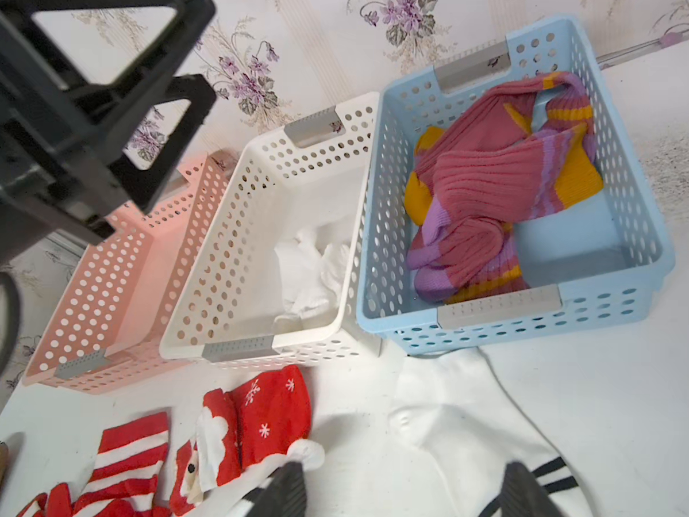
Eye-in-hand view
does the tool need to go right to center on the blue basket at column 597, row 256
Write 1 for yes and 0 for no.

1

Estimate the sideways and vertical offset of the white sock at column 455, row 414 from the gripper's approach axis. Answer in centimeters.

Right 4.5cm, down 14.7cm.

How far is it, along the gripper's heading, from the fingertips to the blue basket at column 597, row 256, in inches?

9.2in.

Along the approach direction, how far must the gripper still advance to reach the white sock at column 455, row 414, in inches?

6.3in.

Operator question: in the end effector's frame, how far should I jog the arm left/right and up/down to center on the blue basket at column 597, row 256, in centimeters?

Right 16.7cm, down 5.4cm.

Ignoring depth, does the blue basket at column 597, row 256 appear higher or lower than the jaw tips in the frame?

Higher.

